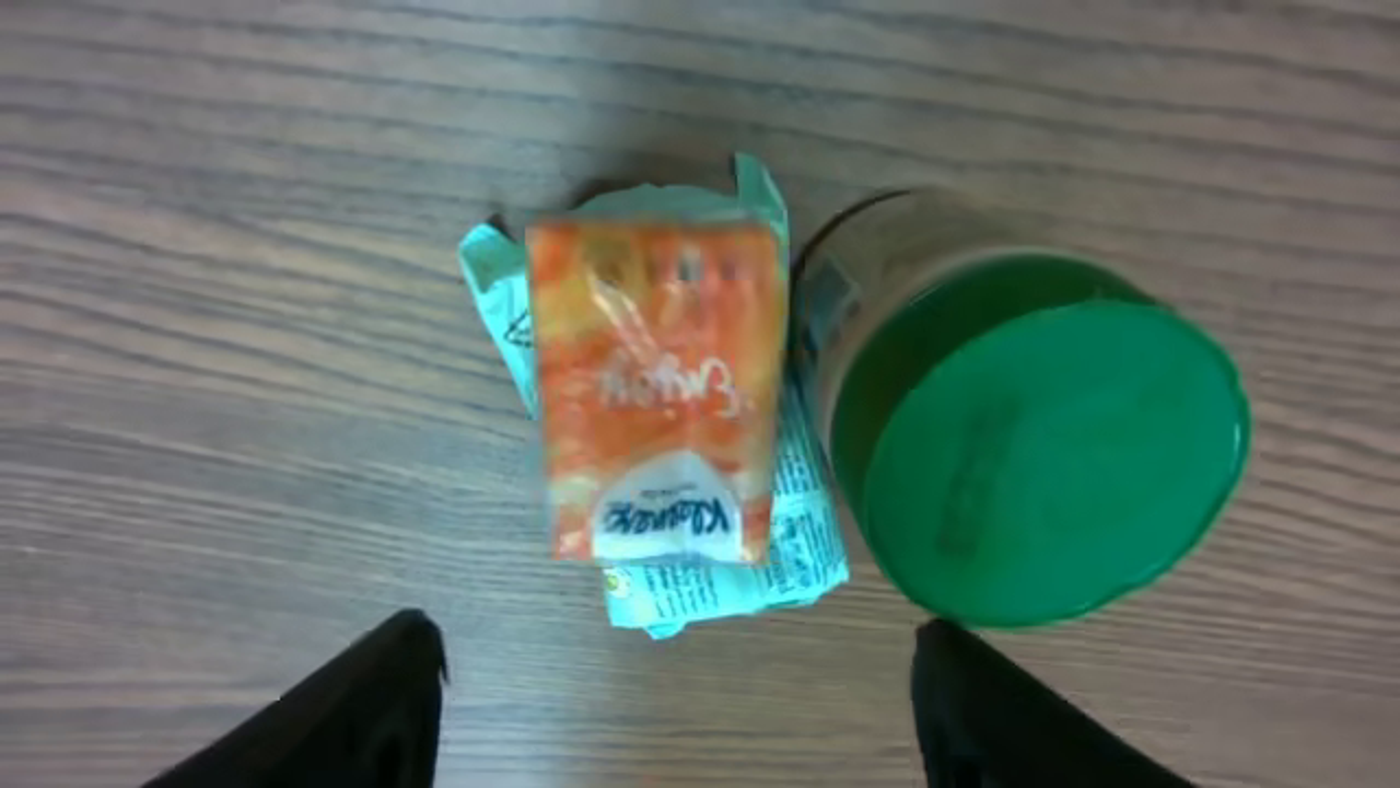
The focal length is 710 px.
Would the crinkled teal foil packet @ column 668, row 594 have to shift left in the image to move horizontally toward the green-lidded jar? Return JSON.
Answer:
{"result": "no"}
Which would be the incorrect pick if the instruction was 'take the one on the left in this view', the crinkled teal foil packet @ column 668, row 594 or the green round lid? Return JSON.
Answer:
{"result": "the green round lid"}
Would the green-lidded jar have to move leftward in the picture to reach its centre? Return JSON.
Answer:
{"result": "yes"}
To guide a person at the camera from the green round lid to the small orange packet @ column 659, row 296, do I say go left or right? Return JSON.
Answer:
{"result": "left"}
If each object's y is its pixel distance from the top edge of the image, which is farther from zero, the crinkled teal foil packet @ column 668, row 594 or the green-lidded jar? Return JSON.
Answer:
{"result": "the crinkled teal foil packet"}
